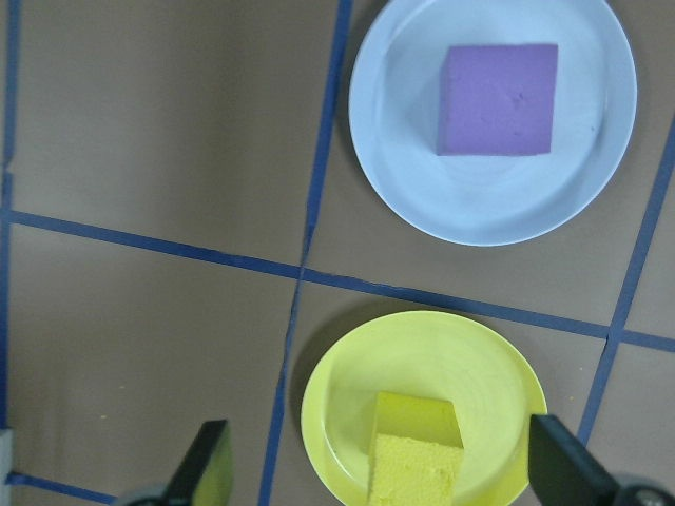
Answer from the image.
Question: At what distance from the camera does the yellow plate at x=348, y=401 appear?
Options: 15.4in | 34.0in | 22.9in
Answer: 15.4in

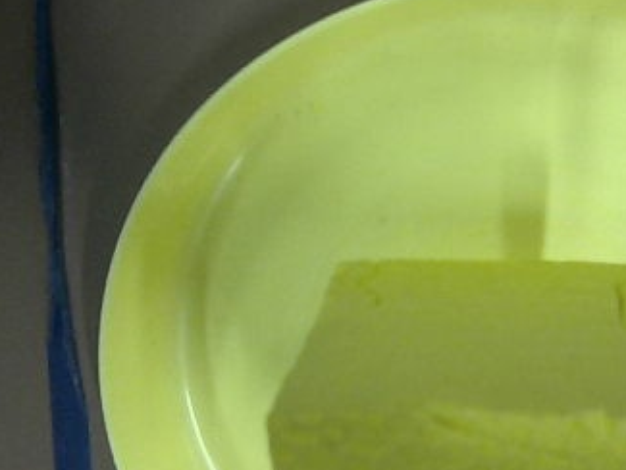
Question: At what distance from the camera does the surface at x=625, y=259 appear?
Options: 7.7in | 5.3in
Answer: 7.7in

